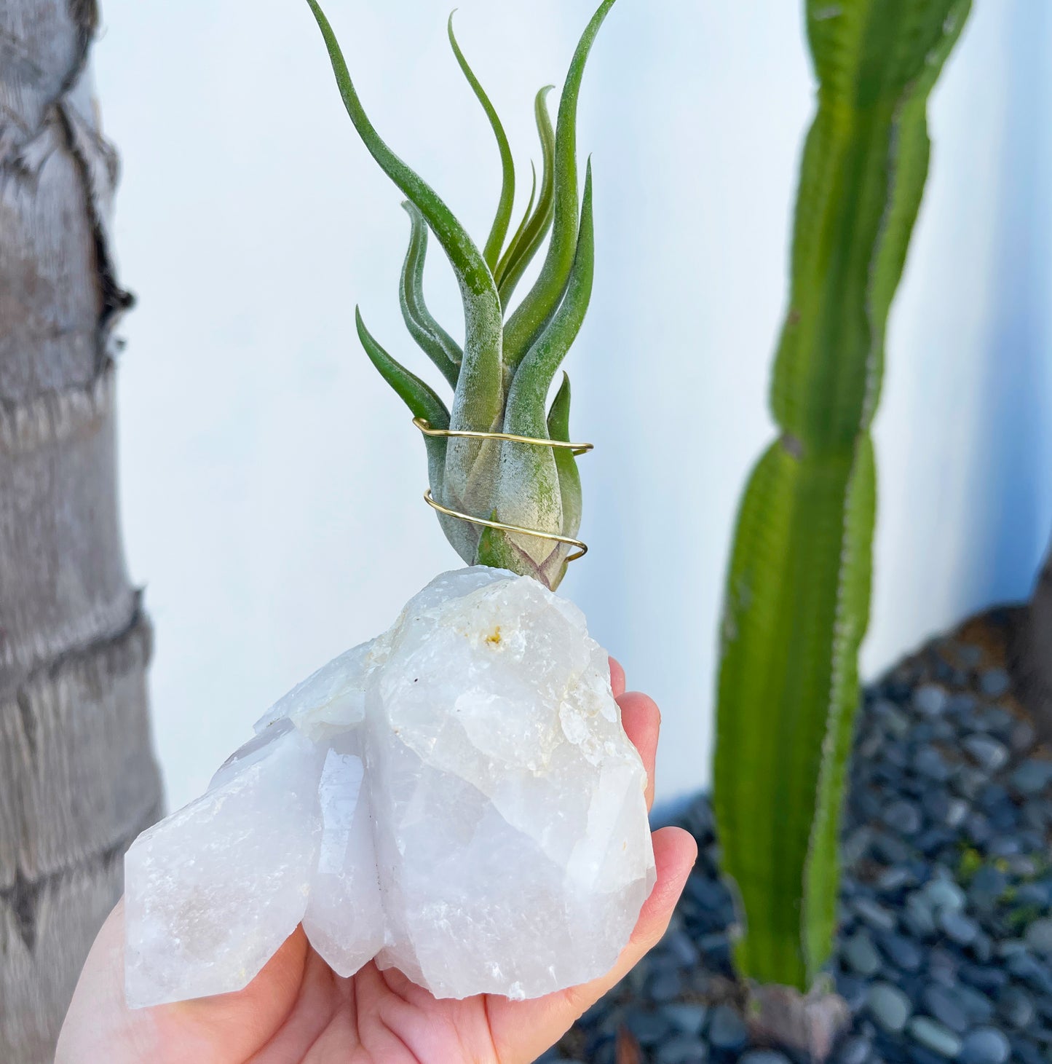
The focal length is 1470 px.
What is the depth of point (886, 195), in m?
0.39
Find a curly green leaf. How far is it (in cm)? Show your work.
Position in the image: (555, 333)
Endpoints: (521, 433), (590, 161)
Span in pixels = √((590 − 521)² + (433 − 161)²) = 281 px
Actual span ≈ 5.4 cm
Depth = focal length × actual span ÷ span in pixels = 1470 × 5.4 ÷ 281 = 28.2 cm
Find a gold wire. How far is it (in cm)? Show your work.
Position in the image: (500, 436)
Endpoints: (413, 422), (594, 449)
Span in pixels = √((594 − 413)² + (449 − 422)²) = 183 px
Actual span ≈ 3.7 cm
Depth = focal length × actual span ÷ span in pixels = 1470 × 3.7 ÷ 183 = 29.7 cm
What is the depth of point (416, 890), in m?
0.28
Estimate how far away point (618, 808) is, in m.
0.28
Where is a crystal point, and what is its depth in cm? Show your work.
Position in the image: (415, 814)
Endpoints: (129, 937), (619, 724)
Span in pixels = √((619 − 129)² + (937 − 724)²) = 534 px
Actual span ≈ 10.3 cm
Depth = focal length × actual span ÷ span in pixels = 1470 × 10.3 ÷ 534 = 28.4 cm
